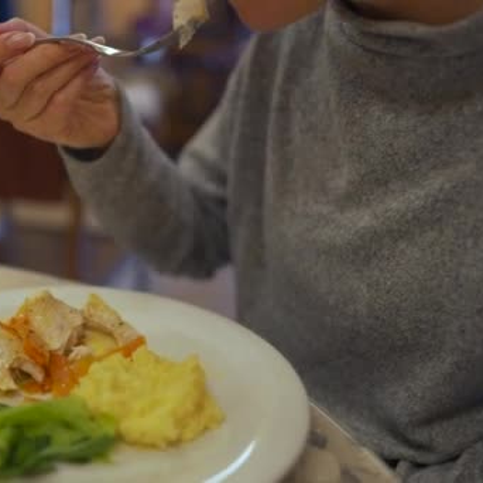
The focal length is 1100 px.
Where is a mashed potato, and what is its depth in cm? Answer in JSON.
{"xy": [151, 397], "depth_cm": 58.4}
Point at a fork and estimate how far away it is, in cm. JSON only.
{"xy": [102, 48], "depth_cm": 74.4}
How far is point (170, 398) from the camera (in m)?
0.577
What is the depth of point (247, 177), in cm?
89.3
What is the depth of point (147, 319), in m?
0.692
